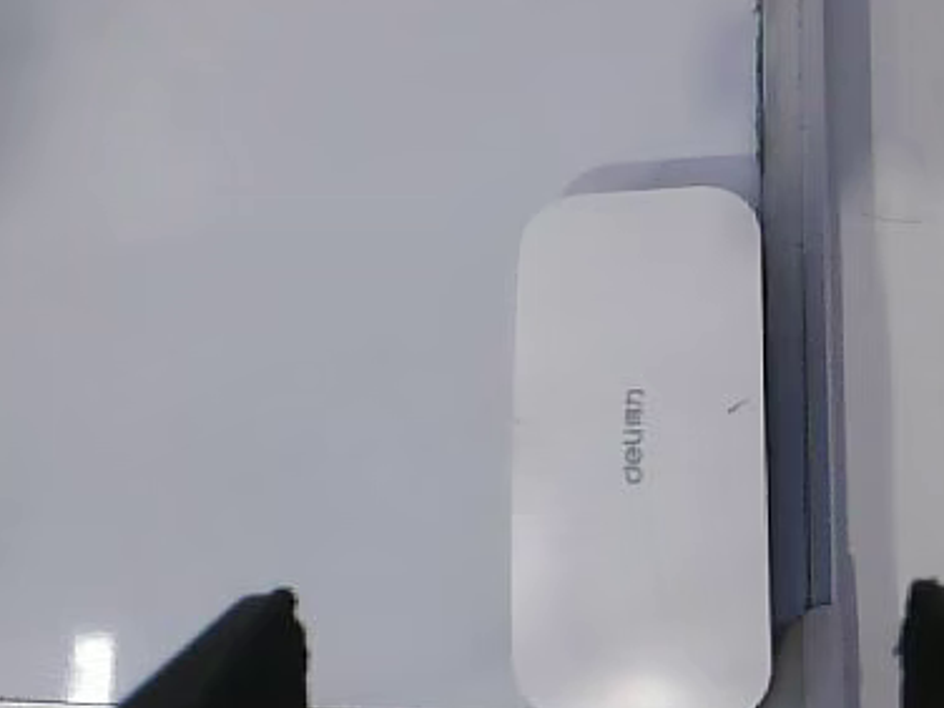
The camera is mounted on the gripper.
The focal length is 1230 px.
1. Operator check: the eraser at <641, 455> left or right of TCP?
right
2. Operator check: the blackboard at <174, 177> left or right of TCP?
left
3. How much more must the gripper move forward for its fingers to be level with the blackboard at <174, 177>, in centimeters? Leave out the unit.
27
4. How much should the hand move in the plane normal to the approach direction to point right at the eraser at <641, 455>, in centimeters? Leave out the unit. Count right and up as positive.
(1, -6)
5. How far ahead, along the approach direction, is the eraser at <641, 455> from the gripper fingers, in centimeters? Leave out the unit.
16
